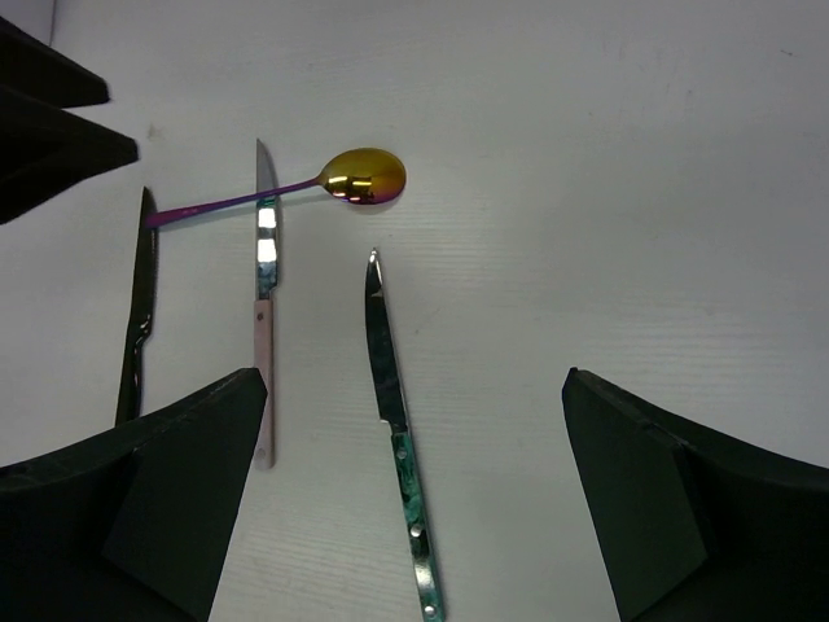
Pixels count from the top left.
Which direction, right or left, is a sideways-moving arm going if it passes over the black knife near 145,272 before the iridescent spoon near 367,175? right
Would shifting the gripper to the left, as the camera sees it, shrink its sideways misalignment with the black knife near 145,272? yes
